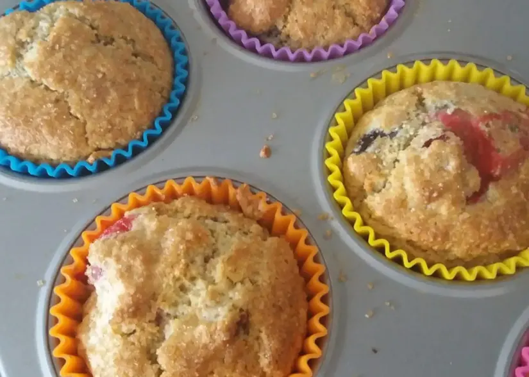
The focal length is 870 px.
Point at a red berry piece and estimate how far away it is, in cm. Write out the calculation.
Position in the image: (118, 227)
Endpoints: (99, 237), (135, 217)
Apparent size = sqrt((135 - 99)^2 + (237 - 217)^2) = 41 px
Real size ≈ 1.1 cm
Distance from the camera = focal length * real size / apparent size = 870 * 1.1 / 41 = 23.3 cm
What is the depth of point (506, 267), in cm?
21.5
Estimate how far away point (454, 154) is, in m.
0.215
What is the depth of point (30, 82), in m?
0.234
